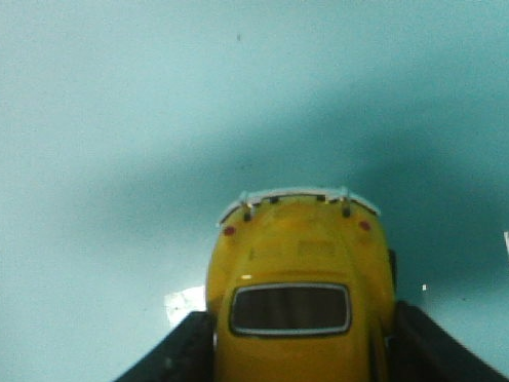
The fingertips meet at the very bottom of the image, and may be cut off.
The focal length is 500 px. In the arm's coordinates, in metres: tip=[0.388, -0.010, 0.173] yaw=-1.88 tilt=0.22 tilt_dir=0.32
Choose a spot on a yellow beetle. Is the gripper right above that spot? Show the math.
Yellow beetle: pixel (301, 350)
Where the gripper would land: (299, 369)
Offset right in the image ≈ 0.001 m
Offset up in the image ≈ 0.010 m
Image right, in the arm's axes = (cos(yaw), sin(yaw)) = (cos(-1.88), sin(-1.88)) = (-0.304, -0.953)
Image up, in the arm's axes = (-sin(yaw), cos(yaw)) = (0.953, -0.304)
Move = offset right * image right + offset up * image up = 0.001 * (-0.304, -0.953) + 0.010 * (0.953, -0.304) = (0.009, -0.004) m
Goal = tip + move = (0.388, -0.010) + (0.009, -0.004) = (0.397, -0.014) m
Distance to move = sqrt(0.009^2 + (-0.004)^2) = 0.010 m
Lined up (within 0.02 m)? 0.010 < 0.02, so yes
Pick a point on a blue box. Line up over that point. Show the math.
Blue box: pixel (96, 154)
Where the gripper would land: (299, 369)
Offset right in the image ≈ -0.074 m
Offset up in the image ≈ 0.044 m
Image right, in the arm's axes = (cos(yaw), sin(yaw)) = (cos(-1.88), sin(-1.88)) = (-0.304, -0.953)
Image up, in the arm's axes = (-sin(yaw), cos(yaw)) = (0.953, -0.304)
Move = offset right * image right + offset up * image up = -0.074 * (-0.304, -0.953) + 0.044 * (0.953, -0.304) = (0.064, 0.057) m
Goal = tip + move = (0.388, -0.010) + (0.064, 0.057) = (0.452, 0.047) m
Distance to move = sqrt(0.064^2 + 0.057^2) = 0.086 m
Lined up before moving (within 0.02 m)? 0.086 >= 0.02, so no
